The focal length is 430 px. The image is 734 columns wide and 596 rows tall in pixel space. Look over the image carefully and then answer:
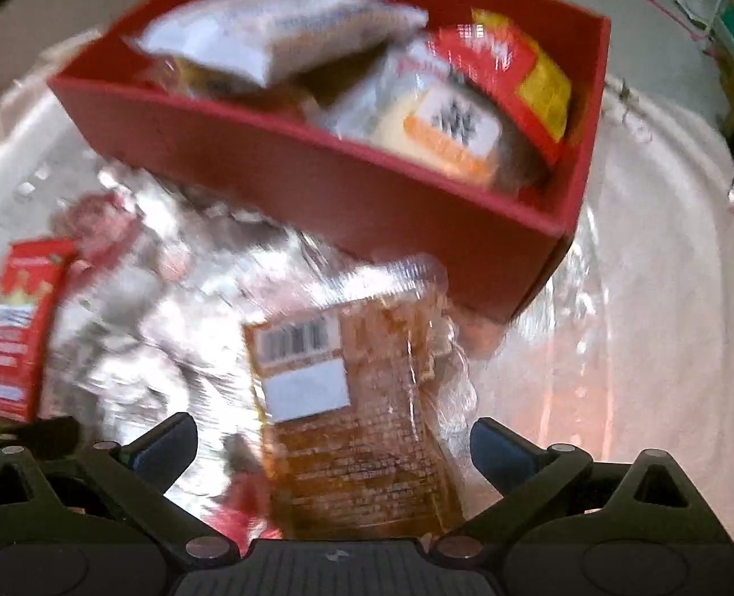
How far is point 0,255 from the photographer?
212 millimetres

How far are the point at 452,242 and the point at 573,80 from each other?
17.7cm

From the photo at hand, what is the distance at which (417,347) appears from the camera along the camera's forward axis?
14.9cm

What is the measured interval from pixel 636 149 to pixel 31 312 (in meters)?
0.378

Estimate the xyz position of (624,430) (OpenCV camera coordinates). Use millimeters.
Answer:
(115, 56, 158)

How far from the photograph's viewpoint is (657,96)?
0.260m

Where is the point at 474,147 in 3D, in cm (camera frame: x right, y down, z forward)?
(4.4, -6.1, 16.2)

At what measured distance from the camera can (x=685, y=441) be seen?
153 mm

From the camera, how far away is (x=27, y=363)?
0.171 metres

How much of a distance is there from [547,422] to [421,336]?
0.070 metres

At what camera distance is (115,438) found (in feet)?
0.541

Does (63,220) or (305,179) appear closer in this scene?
(305,179)

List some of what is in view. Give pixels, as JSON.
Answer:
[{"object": "clear-wrapped orange snack pack", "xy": [354, 411]}]

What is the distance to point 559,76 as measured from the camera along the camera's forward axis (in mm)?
192

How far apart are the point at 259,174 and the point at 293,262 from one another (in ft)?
0.148

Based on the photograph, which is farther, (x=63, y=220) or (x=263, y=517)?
(x=63, y=220)

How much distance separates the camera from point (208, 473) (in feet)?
0.521

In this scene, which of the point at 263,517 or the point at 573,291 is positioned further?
the point at 573,291
